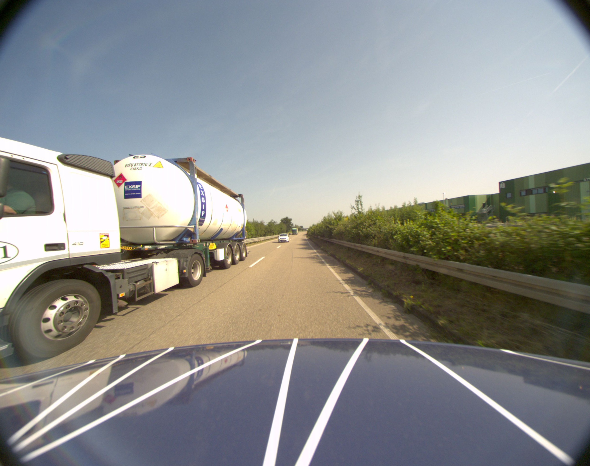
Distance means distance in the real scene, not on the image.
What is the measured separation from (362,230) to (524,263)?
22.5 feet

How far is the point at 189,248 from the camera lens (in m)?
6.60

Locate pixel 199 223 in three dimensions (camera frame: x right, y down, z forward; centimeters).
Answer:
(-320, -40, 688)

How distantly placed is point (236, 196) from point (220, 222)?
11.9 feet

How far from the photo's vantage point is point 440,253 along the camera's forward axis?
14.6 feet

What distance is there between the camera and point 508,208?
59543 mm

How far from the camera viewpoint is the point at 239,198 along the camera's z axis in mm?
12269

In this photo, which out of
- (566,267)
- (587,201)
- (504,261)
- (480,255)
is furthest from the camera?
(587,201)

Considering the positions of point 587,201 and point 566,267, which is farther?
point 587,201

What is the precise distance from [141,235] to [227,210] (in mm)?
3981

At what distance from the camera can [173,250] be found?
6.25 meters

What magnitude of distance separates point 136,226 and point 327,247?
14.5m

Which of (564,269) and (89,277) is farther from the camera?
(89,277)

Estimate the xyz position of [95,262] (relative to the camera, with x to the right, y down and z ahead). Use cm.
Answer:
(-320, 43, 331)

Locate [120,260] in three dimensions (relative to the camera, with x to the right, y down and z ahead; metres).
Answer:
(-3.19, 0.46, 3.76)

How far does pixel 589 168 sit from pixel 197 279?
7887 cm

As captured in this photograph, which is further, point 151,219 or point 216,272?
point 216,272

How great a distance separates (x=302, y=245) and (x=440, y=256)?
20.2m

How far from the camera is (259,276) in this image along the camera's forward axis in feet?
26.7

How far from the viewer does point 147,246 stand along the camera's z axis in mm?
5992

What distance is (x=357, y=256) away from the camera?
10164mm

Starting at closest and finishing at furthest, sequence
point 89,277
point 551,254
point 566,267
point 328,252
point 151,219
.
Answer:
point 566,267 → point 551,254 → point 89,277 → point 151,219 → point 328,252

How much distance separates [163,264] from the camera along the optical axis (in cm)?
546
